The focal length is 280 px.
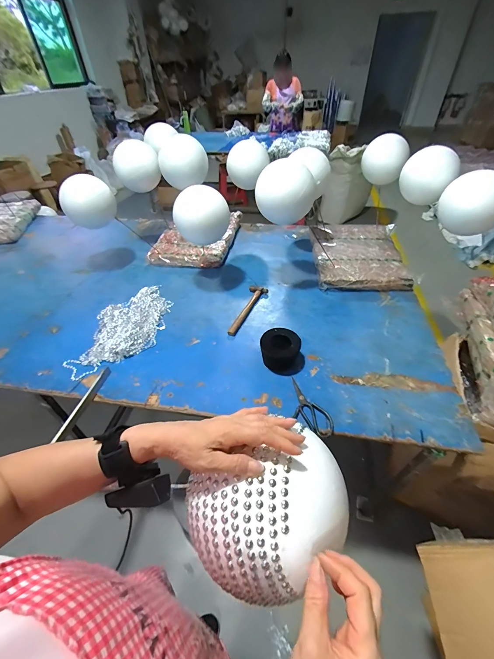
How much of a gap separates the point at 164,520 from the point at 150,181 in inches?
59.55

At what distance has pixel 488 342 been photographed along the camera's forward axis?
2.709 feet

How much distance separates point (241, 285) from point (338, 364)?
534 mm

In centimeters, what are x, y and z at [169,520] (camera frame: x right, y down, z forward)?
(-32.8, 80.8, 119.9)

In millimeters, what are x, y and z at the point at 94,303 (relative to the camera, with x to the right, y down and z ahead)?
(-625, -110, 1154)

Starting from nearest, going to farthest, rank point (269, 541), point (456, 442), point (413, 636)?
1. point (269, 541)
2. point (456, 442)
3. point (413, 636)

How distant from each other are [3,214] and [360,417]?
2.46 m

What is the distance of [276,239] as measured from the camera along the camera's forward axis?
1.50 metres

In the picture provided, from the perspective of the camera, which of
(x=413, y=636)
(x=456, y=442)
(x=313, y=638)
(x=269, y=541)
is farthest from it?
(x=413, y=636)

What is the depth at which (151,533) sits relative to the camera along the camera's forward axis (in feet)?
3.88

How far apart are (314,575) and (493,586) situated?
57.8 centimetres

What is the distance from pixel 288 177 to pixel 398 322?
24.27 inches

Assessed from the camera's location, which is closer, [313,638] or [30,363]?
[313,638]

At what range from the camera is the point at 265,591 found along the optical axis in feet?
0.89

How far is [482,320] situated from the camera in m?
0.89

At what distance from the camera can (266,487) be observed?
0.933 ft

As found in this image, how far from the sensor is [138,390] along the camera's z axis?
0.81 metres

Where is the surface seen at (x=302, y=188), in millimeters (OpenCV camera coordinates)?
(182, -462, 917)

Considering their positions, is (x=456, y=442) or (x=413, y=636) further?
(x=413, y=636)

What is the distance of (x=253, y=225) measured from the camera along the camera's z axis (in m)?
1.66

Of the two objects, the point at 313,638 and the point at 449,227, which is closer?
the point at 313,638

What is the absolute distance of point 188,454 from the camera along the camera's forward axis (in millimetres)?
290

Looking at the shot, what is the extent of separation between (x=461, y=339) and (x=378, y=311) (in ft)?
0.94
